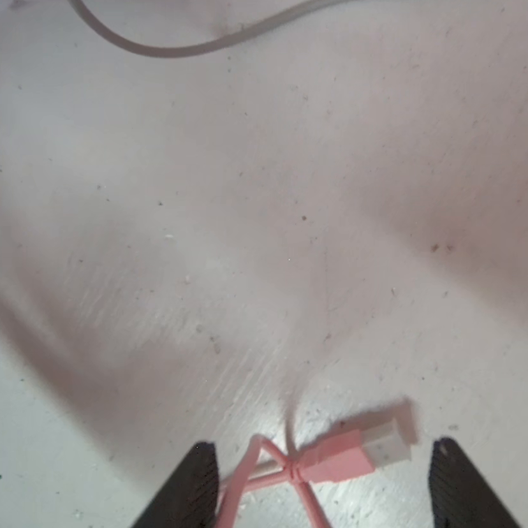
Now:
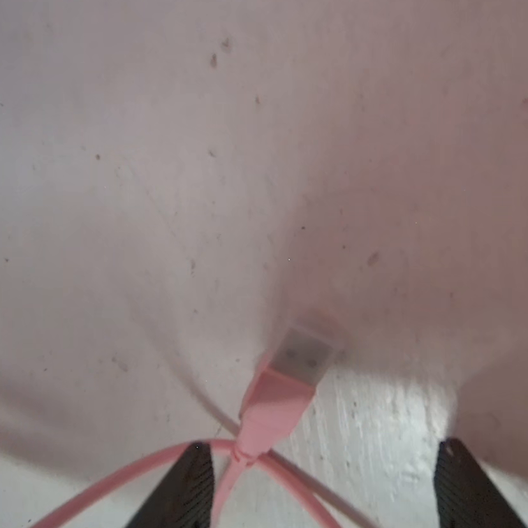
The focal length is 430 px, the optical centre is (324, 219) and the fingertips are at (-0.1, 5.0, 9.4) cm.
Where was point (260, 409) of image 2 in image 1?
[328, 459]
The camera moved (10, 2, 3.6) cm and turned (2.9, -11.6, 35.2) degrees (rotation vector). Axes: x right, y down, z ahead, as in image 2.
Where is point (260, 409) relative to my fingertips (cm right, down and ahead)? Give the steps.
In image 1: (328, 459)
Lens distortion: small
Without the rotation = (328, 459) rotated by (-2.9, 11.6, -35.2) degrees = (571, 424)
Disparity in x = 571 − 260 = 311 px
Pixels from centre = 571 − 324 = 247 px
Depth = (focal length × move right − pixels from centre × move ahead) ÷ disparity = (430 × 10 − 247 × 3.6) ÷ 311 = (4300 − 889.2) ÷ 311 = 3410.8 ÷ 311 = 11.0 cm
Right of the camera ≈ -1.6 cm
Down from the camera ≈ 4.6 cm
From the fingertips = (right, down, depth) − fingertips = (-1.6, 4.6, 11.0) − (-0.1, 5.0, 9.4) = (-1.5, -0.4, 1.6) cm
Between the fingers? no
